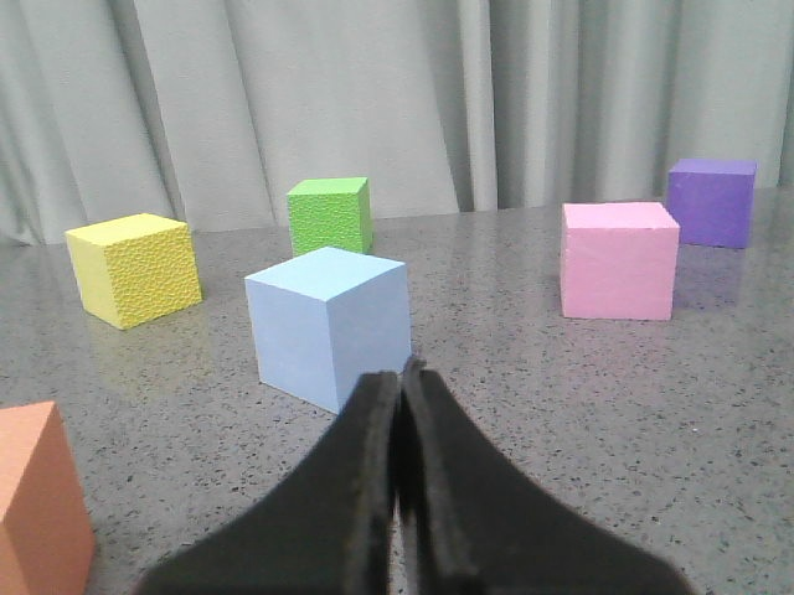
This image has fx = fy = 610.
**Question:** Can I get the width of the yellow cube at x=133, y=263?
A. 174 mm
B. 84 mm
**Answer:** B

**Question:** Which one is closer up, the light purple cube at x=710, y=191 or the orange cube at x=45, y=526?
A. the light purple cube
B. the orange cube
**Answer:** B

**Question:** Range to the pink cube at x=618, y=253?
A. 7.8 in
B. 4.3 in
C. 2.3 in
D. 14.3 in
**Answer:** D

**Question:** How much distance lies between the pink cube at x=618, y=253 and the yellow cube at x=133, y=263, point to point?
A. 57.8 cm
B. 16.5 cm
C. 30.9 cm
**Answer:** C

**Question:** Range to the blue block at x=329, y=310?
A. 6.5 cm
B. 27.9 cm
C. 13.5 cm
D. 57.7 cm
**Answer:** B

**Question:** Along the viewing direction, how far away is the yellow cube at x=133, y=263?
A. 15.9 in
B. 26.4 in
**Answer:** A

